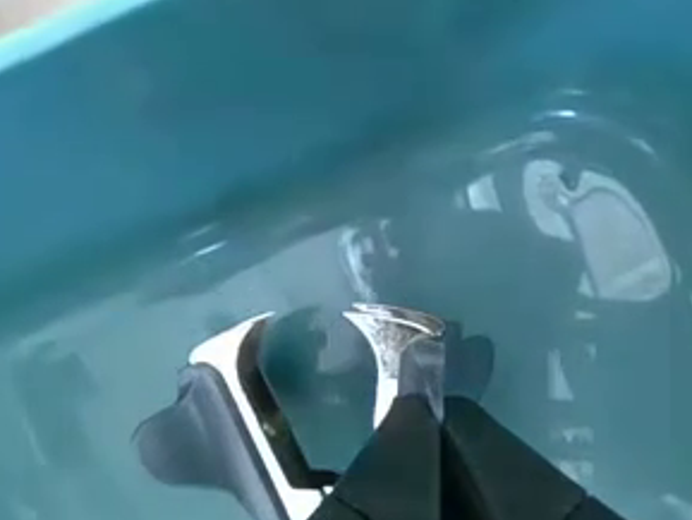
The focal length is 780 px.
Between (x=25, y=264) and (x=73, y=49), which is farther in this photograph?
(x=25, y=264)

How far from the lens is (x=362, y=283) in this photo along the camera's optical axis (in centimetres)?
14.7

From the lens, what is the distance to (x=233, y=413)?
12.7 cm

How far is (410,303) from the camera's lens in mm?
146

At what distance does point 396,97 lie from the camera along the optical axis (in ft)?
0.410

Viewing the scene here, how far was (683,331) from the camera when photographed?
0.142m

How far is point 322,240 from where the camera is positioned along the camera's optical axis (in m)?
0.148

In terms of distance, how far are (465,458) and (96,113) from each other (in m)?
0.058

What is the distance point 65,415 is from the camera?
155 millimetres

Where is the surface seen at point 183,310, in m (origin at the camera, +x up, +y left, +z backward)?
(-0.010, 0.031, -0.151)

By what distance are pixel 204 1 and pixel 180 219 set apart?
0.068 m

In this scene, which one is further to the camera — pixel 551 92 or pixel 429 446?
pixel 551 92

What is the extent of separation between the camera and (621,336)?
14.3cm

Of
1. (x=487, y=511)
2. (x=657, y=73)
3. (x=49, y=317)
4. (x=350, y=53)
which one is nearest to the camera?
(x=487, y=511)

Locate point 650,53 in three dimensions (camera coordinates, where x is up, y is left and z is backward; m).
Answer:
(0.033, -0.049, -0.126)

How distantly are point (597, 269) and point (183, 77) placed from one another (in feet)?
0.282

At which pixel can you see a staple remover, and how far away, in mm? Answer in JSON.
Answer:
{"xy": [243, 379], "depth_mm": 130}

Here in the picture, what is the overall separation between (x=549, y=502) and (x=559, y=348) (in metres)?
0.075
